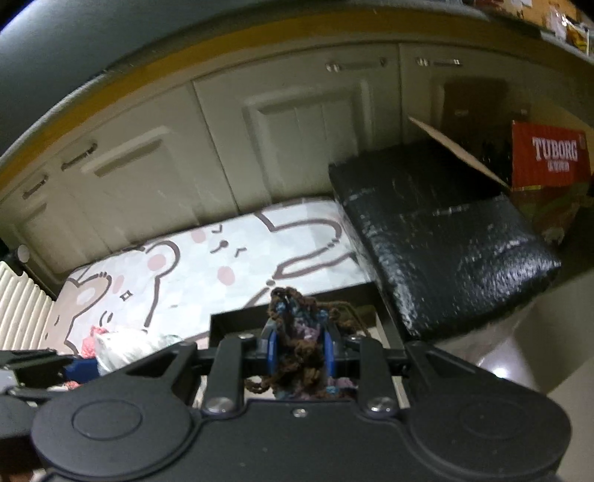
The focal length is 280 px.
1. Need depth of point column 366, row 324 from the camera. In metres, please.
0.341
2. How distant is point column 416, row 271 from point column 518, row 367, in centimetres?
30.4
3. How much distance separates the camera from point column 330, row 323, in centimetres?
11.6
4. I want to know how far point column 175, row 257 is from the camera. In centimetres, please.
50.2
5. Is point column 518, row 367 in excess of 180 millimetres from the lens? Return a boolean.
True
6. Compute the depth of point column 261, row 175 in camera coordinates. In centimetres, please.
50.9
